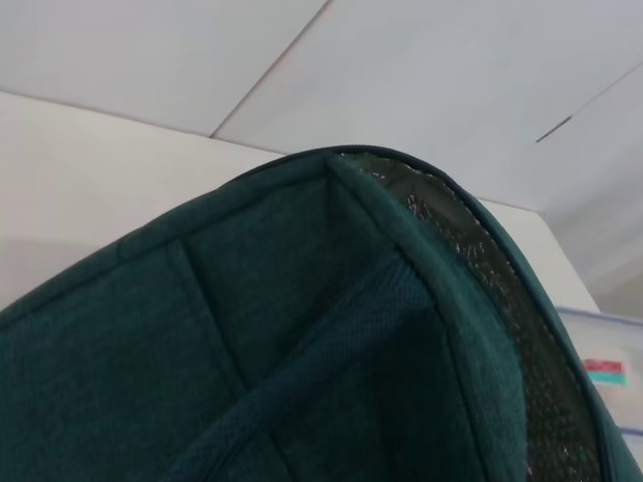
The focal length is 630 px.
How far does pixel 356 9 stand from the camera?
0.417 meters

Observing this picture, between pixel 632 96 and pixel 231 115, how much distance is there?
460 mm

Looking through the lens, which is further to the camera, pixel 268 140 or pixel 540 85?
pixel 540 85

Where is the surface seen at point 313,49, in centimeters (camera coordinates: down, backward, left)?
(-13.1, -43.6, 0.6)

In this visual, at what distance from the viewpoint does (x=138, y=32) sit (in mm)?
369

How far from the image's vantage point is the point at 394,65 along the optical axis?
1.589ft

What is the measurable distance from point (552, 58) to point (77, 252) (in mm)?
430

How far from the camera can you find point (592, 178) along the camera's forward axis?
87.4cm

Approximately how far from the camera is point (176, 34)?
1.246ft

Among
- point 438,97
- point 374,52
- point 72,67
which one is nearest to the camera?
point 72,67

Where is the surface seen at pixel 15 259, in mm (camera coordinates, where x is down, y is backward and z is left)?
(9, -318, 153)

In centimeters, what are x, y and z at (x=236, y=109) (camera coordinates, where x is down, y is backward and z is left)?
(-9.6, -46.3, 6.2)

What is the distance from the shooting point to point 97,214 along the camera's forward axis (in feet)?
1.212

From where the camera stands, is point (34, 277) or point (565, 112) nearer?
point (34, 277)

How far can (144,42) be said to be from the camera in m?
0.376

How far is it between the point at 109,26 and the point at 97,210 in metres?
0.104

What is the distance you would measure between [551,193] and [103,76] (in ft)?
2.149

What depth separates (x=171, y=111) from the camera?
1.443ft

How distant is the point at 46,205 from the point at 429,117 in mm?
347

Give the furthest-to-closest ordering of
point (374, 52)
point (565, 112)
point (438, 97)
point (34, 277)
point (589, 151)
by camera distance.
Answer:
point (589, 151) > point (565, 112) > point (438, 97) > point (374, 52) > point (34, 277)

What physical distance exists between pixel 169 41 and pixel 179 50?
0.035 ft

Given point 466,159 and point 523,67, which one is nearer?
point 523,67

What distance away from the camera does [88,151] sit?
1.286 feet
